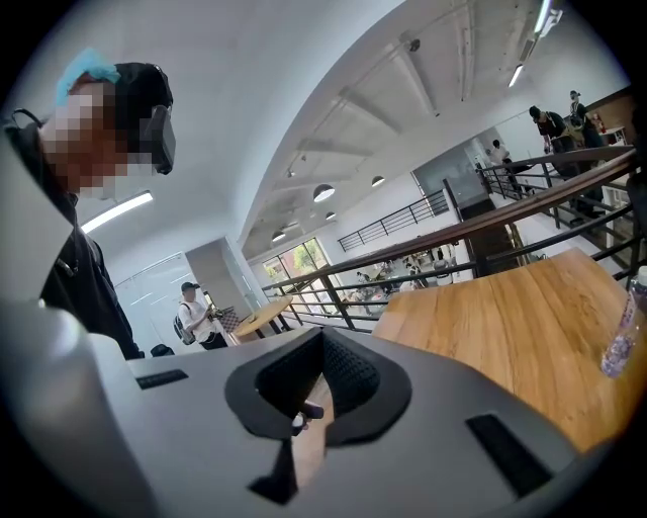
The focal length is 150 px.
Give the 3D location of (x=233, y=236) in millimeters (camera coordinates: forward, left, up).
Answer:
(2742, 1800, 366)

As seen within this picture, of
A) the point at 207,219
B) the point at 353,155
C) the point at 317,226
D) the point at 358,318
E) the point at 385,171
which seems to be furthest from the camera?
the point at 317,226

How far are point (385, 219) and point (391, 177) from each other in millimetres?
1718

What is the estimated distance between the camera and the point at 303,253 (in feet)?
23.905

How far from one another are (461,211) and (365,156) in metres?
3.986

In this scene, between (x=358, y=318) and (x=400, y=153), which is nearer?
(x=358, y=318)

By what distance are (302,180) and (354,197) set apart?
3013mm

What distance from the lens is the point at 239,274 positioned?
2.933 metres

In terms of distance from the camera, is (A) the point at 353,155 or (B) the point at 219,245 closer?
(B) the point at 219,245

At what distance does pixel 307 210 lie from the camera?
6638 mm

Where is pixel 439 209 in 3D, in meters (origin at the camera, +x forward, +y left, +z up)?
(4.688, -4.152, 1.629)

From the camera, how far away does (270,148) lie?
1.123 meters

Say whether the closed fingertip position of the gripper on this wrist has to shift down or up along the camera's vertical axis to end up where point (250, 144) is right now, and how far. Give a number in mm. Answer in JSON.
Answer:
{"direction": "up", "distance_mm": 1242}

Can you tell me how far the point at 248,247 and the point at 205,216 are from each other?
3102mm

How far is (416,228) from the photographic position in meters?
5.429

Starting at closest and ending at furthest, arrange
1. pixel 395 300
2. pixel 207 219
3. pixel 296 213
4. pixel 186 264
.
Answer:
pixel 395 300 < pixel 186 264 < pixel 207 219 < pixel 296 213

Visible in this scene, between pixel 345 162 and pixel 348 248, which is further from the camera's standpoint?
pixel 348 248

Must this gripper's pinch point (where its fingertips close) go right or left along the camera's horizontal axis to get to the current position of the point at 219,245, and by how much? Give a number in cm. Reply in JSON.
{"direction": "left", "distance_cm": 214.6}

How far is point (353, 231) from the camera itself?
7.536m

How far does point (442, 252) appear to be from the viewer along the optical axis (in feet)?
16.574

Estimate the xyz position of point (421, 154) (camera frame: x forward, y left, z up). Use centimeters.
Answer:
(427.8, -337.3, 352.2)

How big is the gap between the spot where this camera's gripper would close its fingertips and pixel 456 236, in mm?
836

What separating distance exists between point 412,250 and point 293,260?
6.481 m

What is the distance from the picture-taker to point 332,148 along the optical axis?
12.683 feet

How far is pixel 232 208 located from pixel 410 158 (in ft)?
19.181

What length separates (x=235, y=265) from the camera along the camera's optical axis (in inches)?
112.42

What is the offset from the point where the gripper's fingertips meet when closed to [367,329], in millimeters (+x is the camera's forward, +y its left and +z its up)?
(1301, -433, -687)
